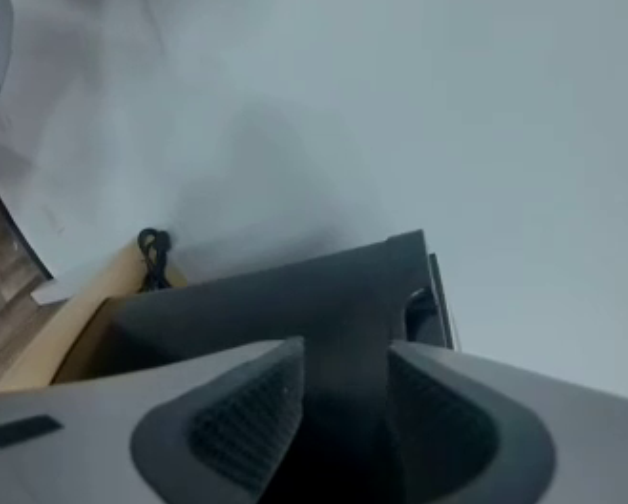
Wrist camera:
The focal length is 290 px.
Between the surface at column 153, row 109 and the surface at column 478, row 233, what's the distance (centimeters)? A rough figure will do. 56 cm
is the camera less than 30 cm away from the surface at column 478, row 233 no
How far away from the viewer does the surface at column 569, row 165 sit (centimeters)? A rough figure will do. 31 cm
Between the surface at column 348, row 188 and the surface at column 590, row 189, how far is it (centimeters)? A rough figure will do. 38 cm
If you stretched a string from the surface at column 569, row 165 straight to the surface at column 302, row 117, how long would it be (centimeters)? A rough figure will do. 39 cm
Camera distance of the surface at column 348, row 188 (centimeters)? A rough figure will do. 41 cm
